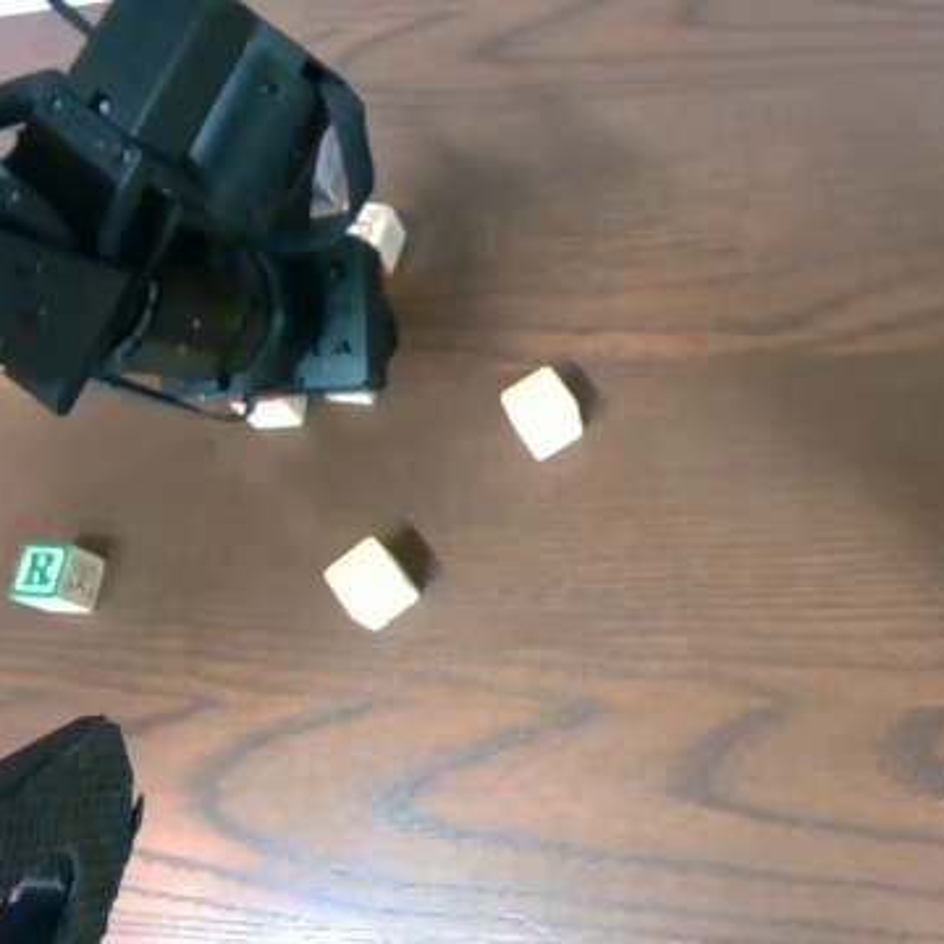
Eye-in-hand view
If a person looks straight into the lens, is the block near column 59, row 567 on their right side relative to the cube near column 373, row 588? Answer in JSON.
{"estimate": "yes"}
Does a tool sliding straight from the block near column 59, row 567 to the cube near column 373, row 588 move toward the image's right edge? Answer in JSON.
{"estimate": "yes"}
